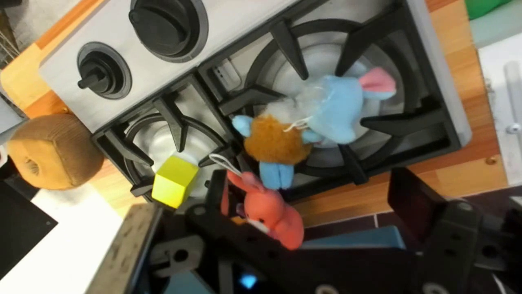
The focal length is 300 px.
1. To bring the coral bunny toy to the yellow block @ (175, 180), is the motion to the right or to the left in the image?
Left
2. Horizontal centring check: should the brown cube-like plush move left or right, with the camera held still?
Right
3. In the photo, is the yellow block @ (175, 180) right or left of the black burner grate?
Left
